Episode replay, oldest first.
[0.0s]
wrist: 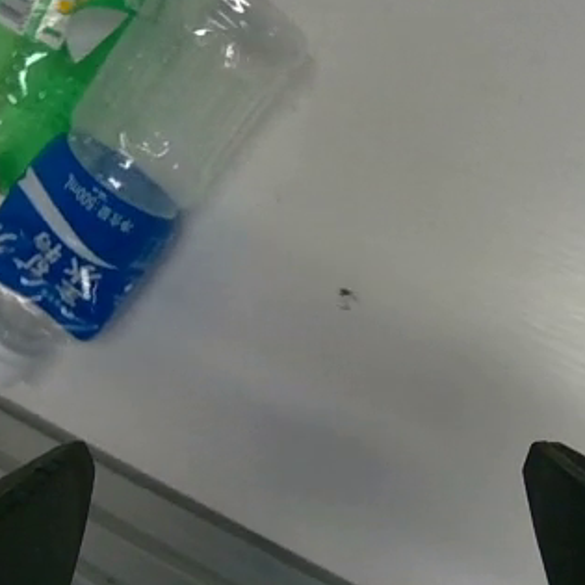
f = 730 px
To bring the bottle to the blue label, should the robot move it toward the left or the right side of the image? Left.
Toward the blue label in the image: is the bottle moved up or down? Down.
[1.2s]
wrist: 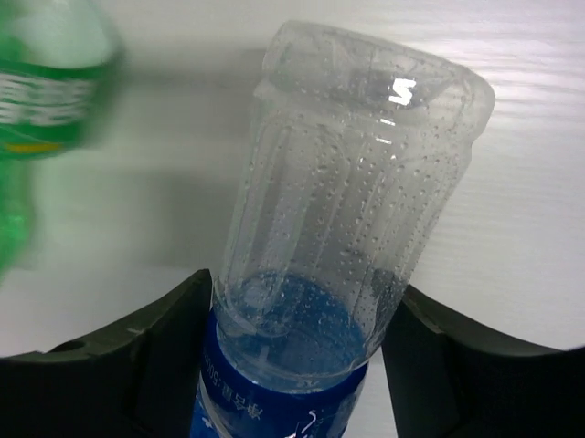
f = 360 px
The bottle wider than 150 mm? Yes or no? No.
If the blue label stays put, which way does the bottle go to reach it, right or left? Left.
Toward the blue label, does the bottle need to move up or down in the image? Down.
